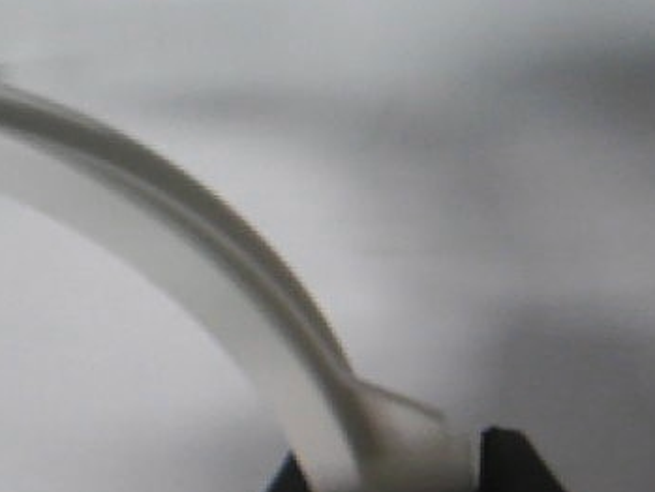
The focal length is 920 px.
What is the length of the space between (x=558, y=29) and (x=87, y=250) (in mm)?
97

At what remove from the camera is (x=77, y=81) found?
0.583 ft

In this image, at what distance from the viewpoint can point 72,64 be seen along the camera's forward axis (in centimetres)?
17.8

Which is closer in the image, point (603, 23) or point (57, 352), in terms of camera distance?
point (603, 23)

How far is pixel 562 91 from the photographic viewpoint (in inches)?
6.50

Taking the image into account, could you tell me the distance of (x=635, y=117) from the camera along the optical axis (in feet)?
0.54

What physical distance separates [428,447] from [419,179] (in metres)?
0.07

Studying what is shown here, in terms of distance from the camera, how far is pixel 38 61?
0.586ft

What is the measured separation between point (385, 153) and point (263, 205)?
2.5cm

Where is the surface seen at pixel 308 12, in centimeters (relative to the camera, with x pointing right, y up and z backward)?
(-0.3, 4.3, -17.1)

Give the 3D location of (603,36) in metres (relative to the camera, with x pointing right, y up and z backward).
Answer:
(0.049, 0.038, -0.163)

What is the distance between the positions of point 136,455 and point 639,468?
0.10 m

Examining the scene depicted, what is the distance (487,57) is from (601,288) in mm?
47

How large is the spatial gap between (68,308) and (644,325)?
10.9 centimetres

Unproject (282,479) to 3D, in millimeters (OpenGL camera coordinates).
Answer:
(-5, -25, -99)

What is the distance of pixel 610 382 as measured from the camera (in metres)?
0.17

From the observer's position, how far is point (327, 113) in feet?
0.56

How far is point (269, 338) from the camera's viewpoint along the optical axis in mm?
96

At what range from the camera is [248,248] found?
0.10 meters
